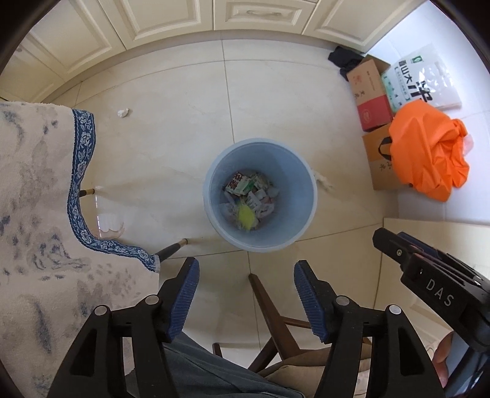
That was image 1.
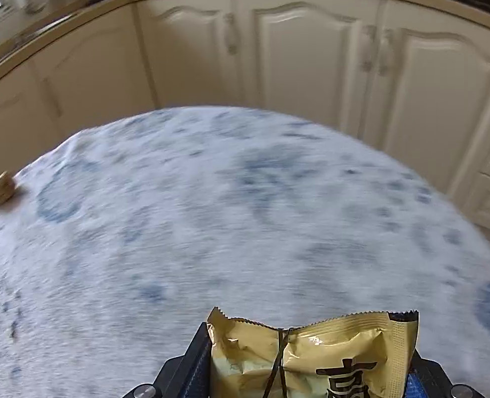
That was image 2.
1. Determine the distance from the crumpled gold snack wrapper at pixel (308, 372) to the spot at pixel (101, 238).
18.4 cm
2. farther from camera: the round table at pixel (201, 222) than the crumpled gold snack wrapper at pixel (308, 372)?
yep
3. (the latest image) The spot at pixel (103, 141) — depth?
30.6 cm
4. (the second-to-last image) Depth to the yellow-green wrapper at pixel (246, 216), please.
57.6 cm
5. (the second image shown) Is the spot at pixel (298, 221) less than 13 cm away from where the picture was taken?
nope
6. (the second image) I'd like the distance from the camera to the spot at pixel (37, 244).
22.3 cm
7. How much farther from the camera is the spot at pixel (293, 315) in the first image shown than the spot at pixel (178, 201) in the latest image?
45.2 cm
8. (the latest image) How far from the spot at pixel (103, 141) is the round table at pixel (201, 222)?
17.5 cm
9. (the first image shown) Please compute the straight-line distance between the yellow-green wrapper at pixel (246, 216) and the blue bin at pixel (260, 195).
7.9 cm
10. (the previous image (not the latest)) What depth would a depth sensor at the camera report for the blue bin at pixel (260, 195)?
59.3 cm
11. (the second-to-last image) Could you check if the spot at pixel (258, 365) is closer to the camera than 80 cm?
yep
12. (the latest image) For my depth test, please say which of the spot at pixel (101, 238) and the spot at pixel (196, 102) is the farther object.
the spot at pixel (196, 102)
